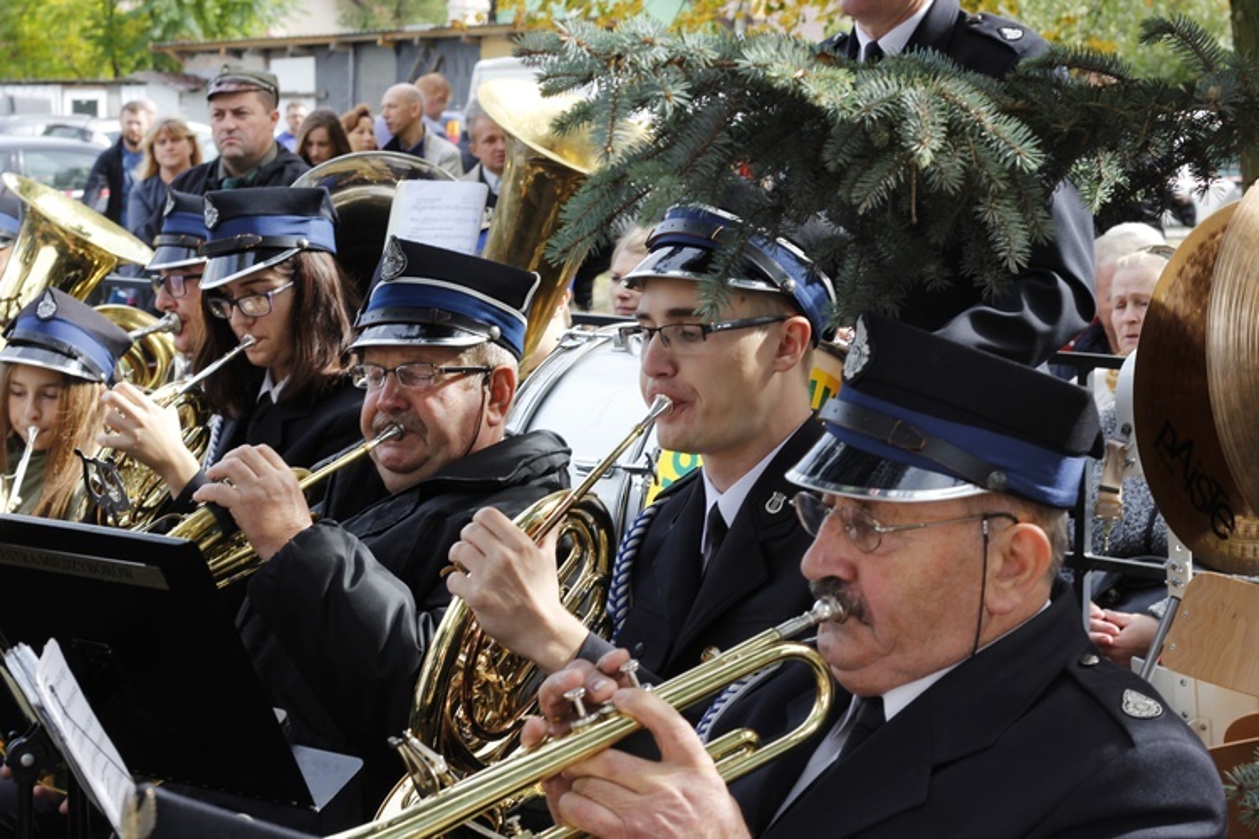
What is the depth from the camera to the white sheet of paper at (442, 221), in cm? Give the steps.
Edges: (389, 215), (485, 214)
Physical size across the line of sight ≈ 32.1 cm
Size in pixels = √((485 - 389)² + (215 - 214)²) = 96 px
Focal length ≈ 1600 px
Depth = focal length · physical size / size in pixels = 1600 · 32.1 / 96 = 535.0 cm
